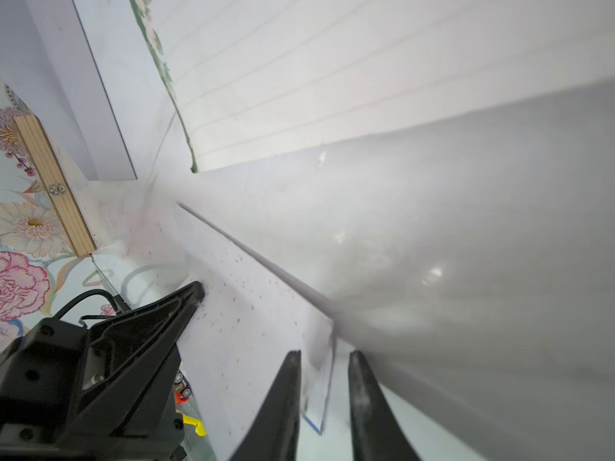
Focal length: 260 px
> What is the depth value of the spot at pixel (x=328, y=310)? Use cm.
The spot at pixel (x=328, y=310) has a depth from the camera of 10.2 centimeters.
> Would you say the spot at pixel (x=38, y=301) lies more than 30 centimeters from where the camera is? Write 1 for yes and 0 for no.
1
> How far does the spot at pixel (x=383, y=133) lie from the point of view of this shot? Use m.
From the lens, the spot at pixel (x=383, y=133) is about 0.060 meters away.
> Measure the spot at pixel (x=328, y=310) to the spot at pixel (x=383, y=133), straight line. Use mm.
Between the spot at pixel (x=328, y=310) and the spot at pixel (x=383, y=133), the distance is 66 millimeters.
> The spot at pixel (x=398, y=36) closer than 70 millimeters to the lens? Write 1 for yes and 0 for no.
1
